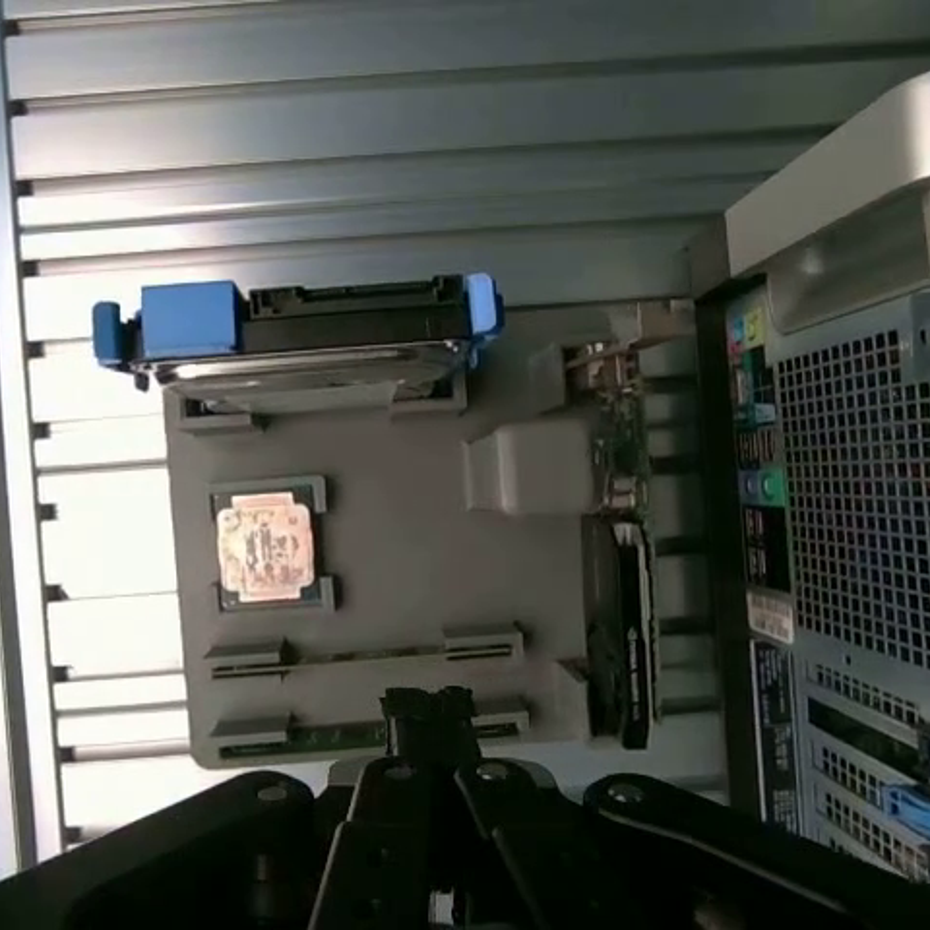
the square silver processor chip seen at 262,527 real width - 1.7 inches.
